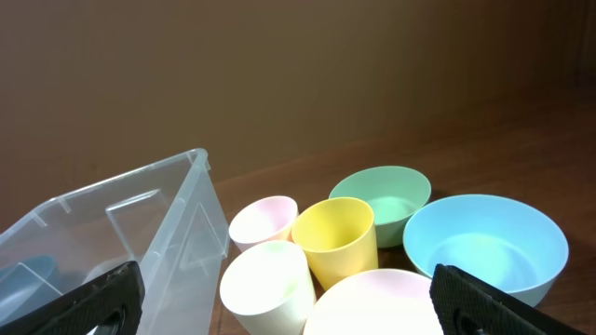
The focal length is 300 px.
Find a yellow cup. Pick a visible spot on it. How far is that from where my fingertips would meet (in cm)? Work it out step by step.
Where the fingertips would meet: at (294, 277), depth ≈ 9.5 cm
Yellow cup: at (333, 235), depth ≈ 31.8 cm
Forward = object depth − fingertip depth = 31.8 − 9.5 = 22.3 cm
Right of the fingertips ≈ 4.1 cm
Down from the fingertips ≈ 3.8 cm
Straight-line distance = √(forward² + right² + down²) = √(22.3² + 4.1² + 3.8²) = 23.0 cm
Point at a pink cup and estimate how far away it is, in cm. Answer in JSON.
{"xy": [262, 223], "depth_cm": 35.4}
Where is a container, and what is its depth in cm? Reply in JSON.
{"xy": [143, 218], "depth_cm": 44.9}
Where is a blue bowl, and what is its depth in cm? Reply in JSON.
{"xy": [485, 234], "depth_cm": 30.5}
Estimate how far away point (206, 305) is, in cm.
30.7
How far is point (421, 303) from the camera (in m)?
0.24
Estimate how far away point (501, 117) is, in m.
0.52
